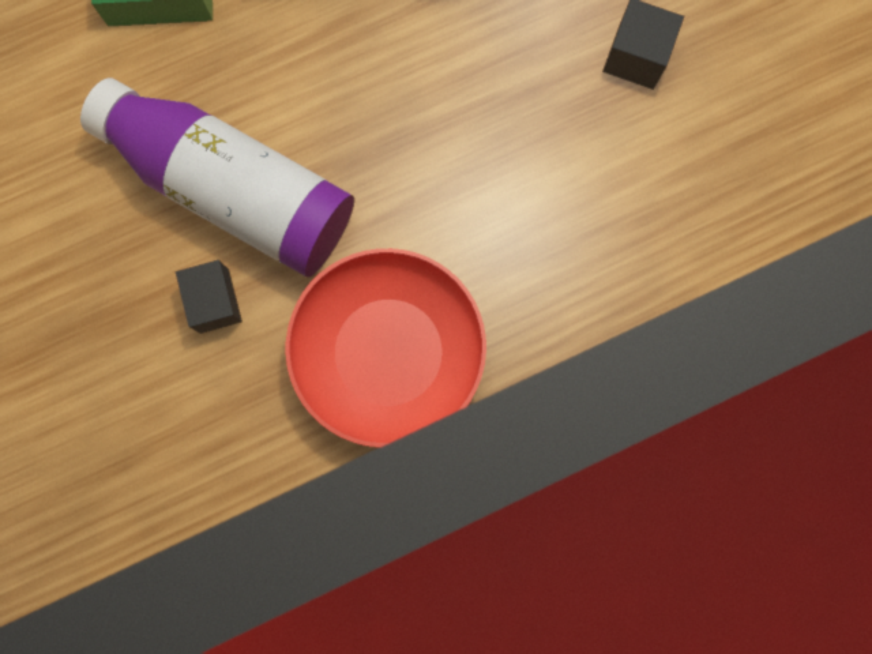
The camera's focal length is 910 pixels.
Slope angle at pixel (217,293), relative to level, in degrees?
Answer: 0°
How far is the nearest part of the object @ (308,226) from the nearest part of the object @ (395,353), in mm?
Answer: 5 mm
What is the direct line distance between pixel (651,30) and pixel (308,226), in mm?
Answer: 200 mm
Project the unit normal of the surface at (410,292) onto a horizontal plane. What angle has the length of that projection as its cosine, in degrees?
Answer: 61°
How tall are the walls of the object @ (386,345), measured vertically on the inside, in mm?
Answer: 23 mm
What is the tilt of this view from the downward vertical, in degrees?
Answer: 9°
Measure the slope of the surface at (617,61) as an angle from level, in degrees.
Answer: 90°
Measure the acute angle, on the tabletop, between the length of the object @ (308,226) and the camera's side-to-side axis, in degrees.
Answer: 30°
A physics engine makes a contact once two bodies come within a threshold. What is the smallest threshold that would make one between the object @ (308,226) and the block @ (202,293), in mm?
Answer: 14 mm
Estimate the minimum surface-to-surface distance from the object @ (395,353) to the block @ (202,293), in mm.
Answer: 29 mm
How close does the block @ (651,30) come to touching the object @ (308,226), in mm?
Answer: 150 mm
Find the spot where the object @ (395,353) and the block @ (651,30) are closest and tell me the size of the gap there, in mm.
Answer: 141 mm
